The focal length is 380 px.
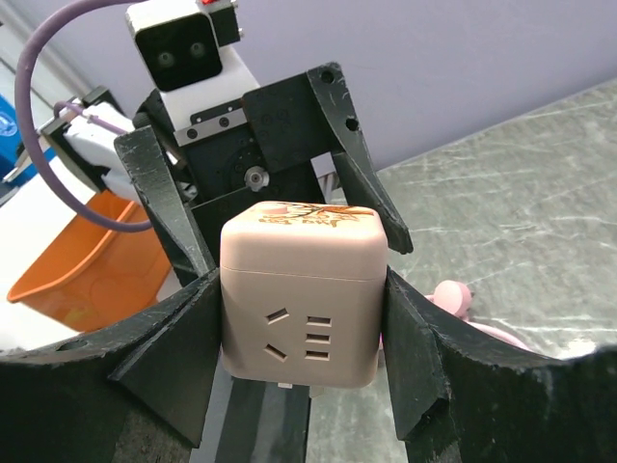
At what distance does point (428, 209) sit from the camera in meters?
0.555

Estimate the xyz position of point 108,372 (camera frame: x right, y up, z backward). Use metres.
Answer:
(-0.037, -0.025, -0.066)

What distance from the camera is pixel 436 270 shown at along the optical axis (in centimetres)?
47.3

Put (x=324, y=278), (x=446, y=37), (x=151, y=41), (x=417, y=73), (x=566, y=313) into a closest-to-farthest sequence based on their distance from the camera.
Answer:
(x=324, y=278)
(x=151, y=41)
(x=566, y=313)
(x=446, y=37)
(x=417, y=73)

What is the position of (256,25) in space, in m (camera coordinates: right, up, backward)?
(-0.093, 0.322, -0.595)

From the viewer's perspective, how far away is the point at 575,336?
34.3 cm

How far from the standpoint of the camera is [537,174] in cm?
49.5

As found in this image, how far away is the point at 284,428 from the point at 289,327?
35.2cm

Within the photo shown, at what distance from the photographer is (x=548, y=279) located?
15.45 inches

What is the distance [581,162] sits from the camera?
47.3cm

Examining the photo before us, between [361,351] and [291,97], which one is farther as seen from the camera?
[291,97]

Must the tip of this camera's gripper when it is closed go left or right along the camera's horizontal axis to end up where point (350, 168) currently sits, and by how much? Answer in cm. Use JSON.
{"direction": "right", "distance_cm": 2.4}

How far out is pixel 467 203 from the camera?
52.5cm

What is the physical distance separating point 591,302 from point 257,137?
34.6 centimetres

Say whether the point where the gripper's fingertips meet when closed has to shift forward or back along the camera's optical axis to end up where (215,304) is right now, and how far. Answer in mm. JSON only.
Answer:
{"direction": "back", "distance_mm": 19}

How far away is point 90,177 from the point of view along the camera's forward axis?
486mm

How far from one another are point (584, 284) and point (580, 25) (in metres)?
0.413

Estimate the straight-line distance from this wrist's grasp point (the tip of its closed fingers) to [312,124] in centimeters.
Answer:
11.6

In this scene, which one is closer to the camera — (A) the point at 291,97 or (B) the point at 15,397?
(B) the point at 15,397

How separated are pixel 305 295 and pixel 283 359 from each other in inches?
1.00

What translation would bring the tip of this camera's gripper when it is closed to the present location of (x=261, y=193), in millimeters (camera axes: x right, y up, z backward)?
(-29, 41, -93)

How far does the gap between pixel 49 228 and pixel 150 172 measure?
200.6 cm

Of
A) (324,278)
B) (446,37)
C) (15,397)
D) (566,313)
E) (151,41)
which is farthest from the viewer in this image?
(446,37)

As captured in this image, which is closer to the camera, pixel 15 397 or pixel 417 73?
pixel 15 397

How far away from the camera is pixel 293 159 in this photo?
23.2 centimetres

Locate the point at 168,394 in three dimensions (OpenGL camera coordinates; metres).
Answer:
(-0.036, -0.040, -0.092)

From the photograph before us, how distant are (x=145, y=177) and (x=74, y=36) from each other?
1.936 feet
